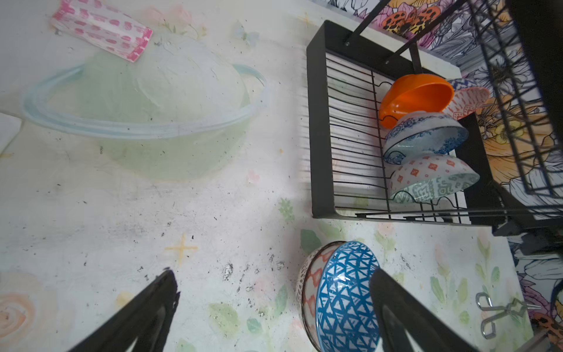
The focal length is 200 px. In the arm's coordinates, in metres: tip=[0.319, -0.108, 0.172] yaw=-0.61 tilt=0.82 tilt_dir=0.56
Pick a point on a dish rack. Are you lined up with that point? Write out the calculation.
Dish rack: pixel (317, 122)
Spot straight below the gripper: (220, 250)
Offset right in the image ≈ 0.121 m
Offset up in the image ≈ 0.162 m
Image right, in the arm's axes = (cos(yaw), sin(yaw)) = (cos(-0.61), sin(-0.61)) = (0.820, -0.573)
Image up, in the arm's axes = (-sin(yaw), cos(yaw)) = (0.573, 0.820)
Move = offset right * image right + offset up * image up = 0.121 * (0.820, -0.573) + 0.162 * (0.573, 0.820) = (0.192, 0.064) m
Goal = tip + move = (0.319, -0.108) + (0.192, 0.064) = (0.511, -0.044) m
Distance to move = sqrt(0.192^2 + 0.064^2) = 0.202 m
Lined up (within 0.02 m)? 0.202 >= 0.02, so no
